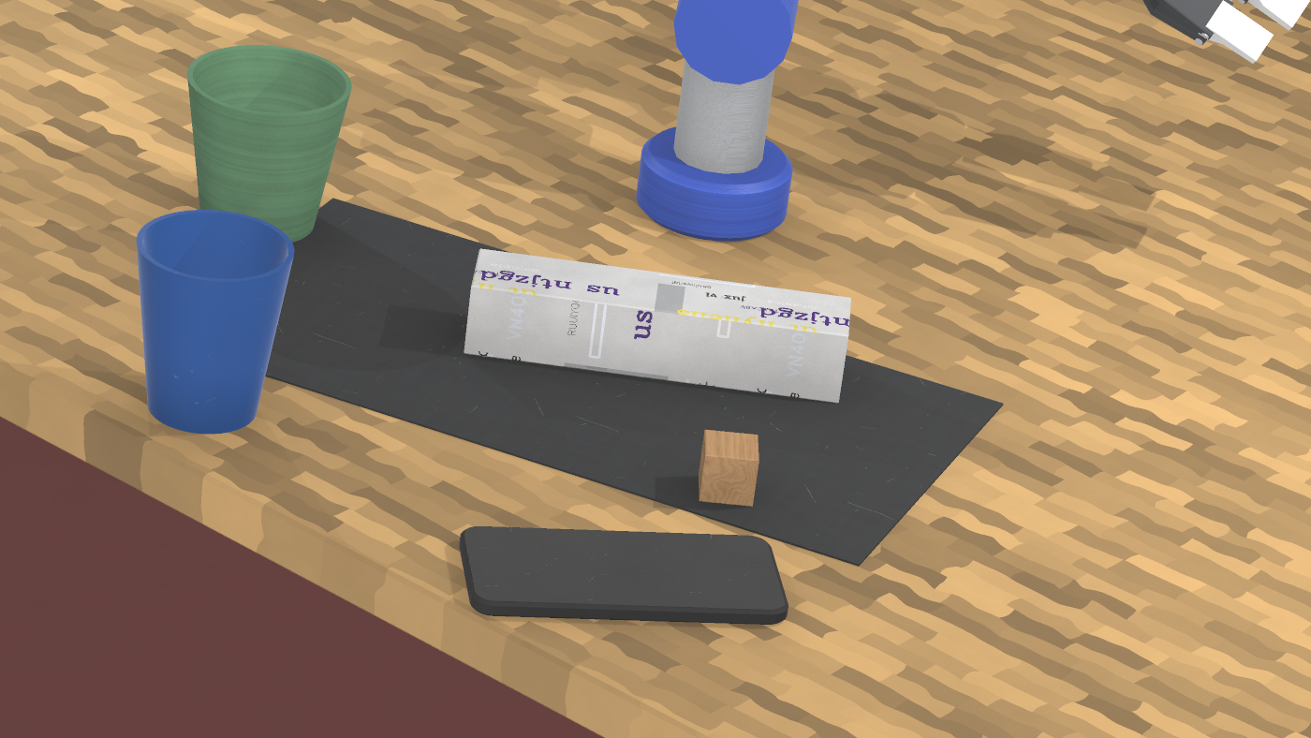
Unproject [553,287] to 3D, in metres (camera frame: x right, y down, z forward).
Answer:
(-0.053, -0.043, 2.616)

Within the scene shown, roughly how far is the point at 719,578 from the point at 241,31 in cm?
66.2

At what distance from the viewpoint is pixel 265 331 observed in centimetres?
250.1

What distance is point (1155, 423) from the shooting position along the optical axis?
264.8 centimetres

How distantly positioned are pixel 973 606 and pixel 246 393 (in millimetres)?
380

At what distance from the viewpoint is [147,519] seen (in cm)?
423.4

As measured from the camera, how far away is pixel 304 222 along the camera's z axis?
271.5cm

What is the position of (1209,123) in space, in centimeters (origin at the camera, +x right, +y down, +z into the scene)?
(33.1, -14.7, 299.9)

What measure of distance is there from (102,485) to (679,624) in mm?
1929

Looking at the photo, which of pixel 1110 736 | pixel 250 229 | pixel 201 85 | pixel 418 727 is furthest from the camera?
pixel 418 727

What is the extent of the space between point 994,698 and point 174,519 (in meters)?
1.943

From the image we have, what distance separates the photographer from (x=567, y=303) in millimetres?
2607

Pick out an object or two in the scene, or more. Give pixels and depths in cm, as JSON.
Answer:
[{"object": "cube", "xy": [729, 467], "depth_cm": 250.5}, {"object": "cup", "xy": [209, 315], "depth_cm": 247.8}]

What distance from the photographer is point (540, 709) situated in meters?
4.037

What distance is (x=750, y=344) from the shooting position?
261.1 cm

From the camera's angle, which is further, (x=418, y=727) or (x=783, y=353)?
(x=418, y=727)

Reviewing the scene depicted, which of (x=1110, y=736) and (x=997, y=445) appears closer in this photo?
(x=1110, y=736)

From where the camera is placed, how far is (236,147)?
8.773 ft
